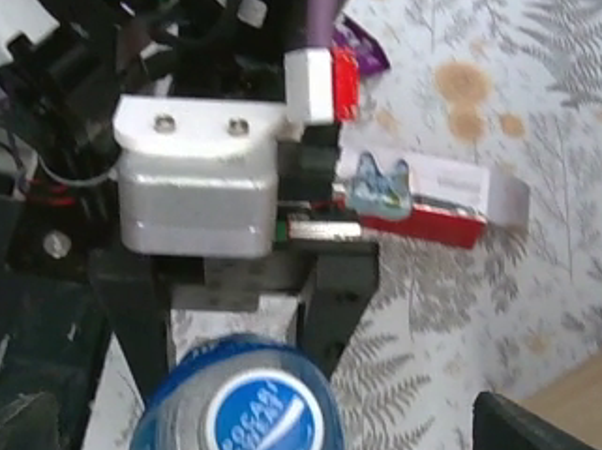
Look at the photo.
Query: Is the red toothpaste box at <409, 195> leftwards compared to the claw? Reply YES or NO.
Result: NO
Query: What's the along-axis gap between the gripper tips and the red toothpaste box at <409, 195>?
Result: 32.5cm
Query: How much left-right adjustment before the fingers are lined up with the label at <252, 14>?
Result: Left 0.5cm
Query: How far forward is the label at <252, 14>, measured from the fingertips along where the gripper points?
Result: 14.9cm
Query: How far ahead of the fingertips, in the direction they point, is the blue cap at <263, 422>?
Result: 1.3cm
